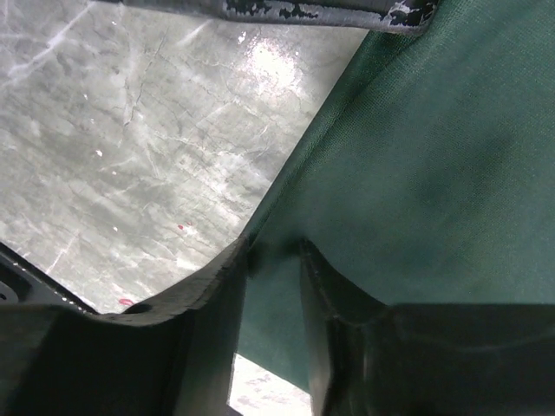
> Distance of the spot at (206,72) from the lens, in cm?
about 12.7 cm
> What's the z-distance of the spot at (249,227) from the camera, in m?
about 0.160 m
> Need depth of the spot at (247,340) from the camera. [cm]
about 19.4 cm
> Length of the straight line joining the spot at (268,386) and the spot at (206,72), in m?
about 0.197 m
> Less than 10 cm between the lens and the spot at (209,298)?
yes
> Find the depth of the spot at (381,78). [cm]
about 11.0 cm
